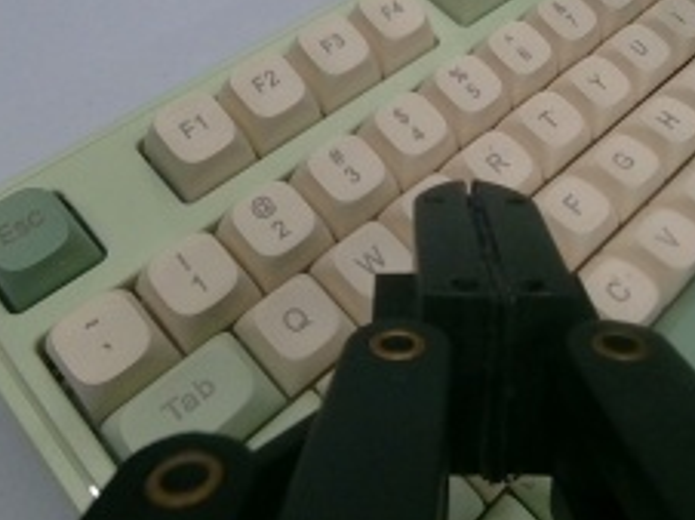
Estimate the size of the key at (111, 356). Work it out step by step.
Real size ≈ 1.8 cm
Endpoints: (76, 311), (137, 389)
Size in pixels = √((137 − 76)² + (389 − 311)²) = 99 px
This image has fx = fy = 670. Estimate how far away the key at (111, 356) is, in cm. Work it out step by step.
Depth = focal length × real size ÷ size in pixels = 670 × 1.8 ÷ 99 = 12.2 cm
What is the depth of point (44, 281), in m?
0.12
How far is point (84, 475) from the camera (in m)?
0.11
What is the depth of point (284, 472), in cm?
6.4
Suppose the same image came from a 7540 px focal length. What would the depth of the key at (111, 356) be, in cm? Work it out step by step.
Depth = focal length × real size ÷ size in pixels = 7540 × 1.8 ÷ 99 = 137.1 cm
